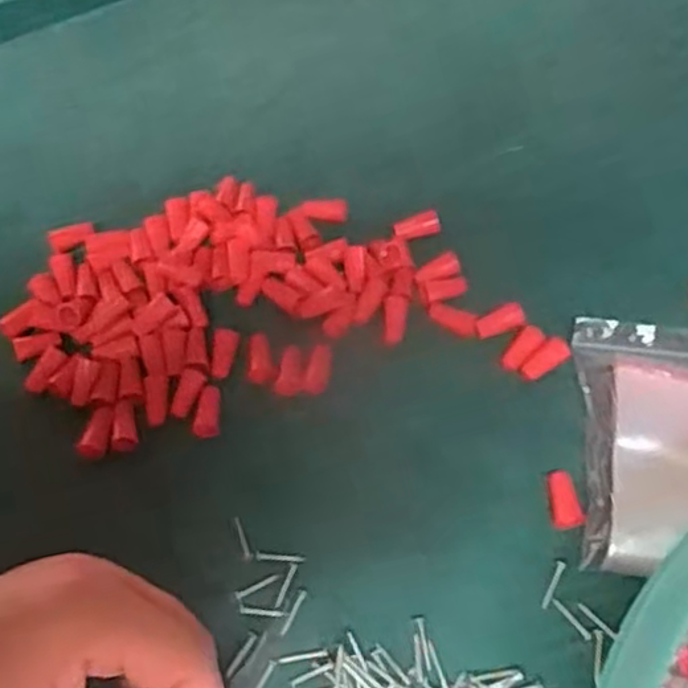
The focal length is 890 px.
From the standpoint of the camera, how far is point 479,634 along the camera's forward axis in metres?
0.356

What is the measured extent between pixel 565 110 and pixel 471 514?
9.75 inches

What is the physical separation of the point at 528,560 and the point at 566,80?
0.283m

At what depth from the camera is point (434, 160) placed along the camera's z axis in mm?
486

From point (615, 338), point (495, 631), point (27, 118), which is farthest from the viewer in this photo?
point (27, 118)

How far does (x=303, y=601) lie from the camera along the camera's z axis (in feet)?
1.178

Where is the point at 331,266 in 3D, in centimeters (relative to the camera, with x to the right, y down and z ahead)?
(-0.7, -3.7, 43.1)

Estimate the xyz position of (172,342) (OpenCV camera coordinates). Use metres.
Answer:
(-0.080, -0.001, 0.409)

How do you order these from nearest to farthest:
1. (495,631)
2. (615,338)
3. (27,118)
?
(495,631) → (615,338) → (27,118)

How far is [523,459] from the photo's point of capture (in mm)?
392

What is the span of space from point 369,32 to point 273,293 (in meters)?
0.195

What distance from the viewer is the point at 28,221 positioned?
17.59 inches

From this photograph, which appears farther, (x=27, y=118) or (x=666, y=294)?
(x=27, y=118)

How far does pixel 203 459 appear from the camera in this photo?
386 mm

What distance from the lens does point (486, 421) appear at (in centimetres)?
40.2

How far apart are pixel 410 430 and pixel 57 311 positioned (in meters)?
0.173

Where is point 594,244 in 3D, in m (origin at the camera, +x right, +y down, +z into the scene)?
(0.124, -0.050, 0.463)

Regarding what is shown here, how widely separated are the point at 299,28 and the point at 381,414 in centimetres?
26.1

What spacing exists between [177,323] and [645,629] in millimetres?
237

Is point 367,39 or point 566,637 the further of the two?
point 367,39

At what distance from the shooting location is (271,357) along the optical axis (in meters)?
0.410

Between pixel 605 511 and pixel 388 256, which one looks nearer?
pixel 605 511

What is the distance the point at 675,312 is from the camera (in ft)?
1.439
